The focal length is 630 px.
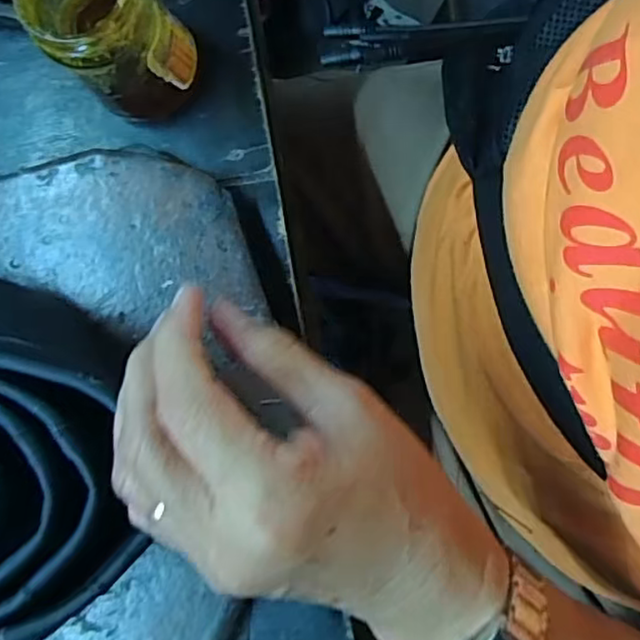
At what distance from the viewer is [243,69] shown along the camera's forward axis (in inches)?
13.93

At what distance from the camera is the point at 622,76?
0.706 feet

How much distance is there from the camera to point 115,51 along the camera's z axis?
0.906 ft

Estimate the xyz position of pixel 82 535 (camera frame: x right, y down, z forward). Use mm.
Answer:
(-84, 72, 252)

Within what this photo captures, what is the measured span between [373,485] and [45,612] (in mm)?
126

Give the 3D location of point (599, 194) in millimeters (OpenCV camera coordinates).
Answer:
(107, -49, 231)

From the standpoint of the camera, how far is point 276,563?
200 mm

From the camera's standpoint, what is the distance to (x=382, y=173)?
0.437 meters

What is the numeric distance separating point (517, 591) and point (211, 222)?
0.703 feet

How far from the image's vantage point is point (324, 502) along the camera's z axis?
0.202 m

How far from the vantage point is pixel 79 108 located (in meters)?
0.363

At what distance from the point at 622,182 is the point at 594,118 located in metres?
0.027

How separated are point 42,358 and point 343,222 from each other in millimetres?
256

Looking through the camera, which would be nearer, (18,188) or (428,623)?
(428,623)

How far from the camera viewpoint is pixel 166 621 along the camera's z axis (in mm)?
338

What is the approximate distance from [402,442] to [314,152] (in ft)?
0.948

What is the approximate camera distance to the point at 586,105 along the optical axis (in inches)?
9.16

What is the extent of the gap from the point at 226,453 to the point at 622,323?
15.2 cm

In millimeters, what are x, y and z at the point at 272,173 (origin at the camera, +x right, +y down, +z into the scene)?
(-27, -86, 353)

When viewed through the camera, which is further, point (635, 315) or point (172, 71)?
point (172, 71)
